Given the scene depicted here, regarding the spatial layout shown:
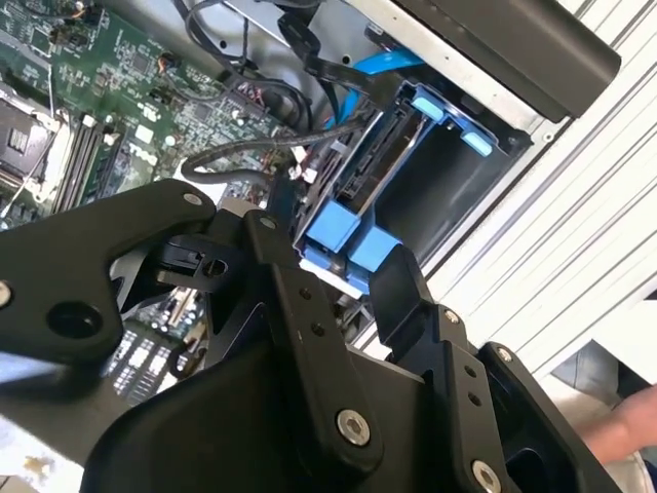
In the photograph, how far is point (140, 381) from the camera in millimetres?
437

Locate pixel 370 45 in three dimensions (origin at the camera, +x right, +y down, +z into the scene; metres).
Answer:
(0.025, -0.118, 0.240)

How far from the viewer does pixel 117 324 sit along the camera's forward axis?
0.219ft

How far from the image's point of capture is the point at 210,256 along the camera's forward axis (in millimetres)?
108

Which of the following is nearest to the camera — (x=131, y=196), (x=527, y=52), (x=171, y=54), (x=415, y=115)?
(x=131, y=196)

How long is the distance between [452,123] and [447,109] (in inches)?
1.01

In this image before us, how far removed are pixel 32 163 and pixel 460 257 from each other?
0.420m

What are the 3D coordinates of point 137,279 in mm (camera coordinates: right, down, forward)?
(-47, 9, 100)

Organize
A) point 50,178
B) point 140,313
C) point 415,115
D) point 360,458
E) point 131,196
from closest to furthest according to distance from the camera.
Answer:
1. point 360,458
2. point 131,196
3. point 415,115
4. point 50,178
5. point 140,313

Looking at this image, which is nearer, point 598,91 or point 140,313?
point 598,91

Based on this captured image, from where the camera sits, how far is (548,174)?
1.187 feet

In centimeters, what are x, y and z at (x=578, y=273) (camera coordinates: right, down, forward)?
(25.3, 2.9, 40.6)

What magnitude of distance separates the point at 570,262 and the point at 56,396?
1.452ft

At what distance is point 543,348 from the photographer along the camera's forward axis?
17.97 inches

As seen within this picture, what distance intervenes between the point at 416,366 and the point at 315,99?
11.12 inches

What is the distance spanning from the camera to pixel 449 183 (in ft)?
0.871

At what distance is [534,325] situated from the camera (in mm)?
441

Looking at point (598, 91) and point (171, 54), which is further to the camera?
point (171, 54)

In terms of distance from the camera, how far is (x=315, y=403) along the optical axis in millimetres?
65

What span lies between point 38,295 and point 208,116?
1.018 feet

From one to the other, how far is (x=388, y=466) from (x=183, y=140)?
0.344 metres

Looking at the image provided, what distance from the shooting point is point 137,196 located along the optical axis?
0.096 m

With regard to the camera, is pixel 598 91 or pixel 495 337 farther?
pixel 495 337
